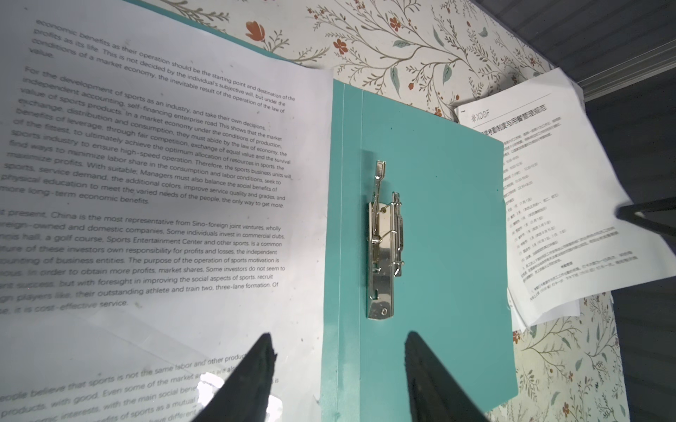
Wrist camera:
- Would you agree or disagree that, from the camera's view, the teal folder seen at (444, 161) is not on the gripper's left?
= agree
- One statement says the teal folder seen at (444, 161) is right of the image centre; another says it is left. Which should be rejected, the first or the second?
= the second
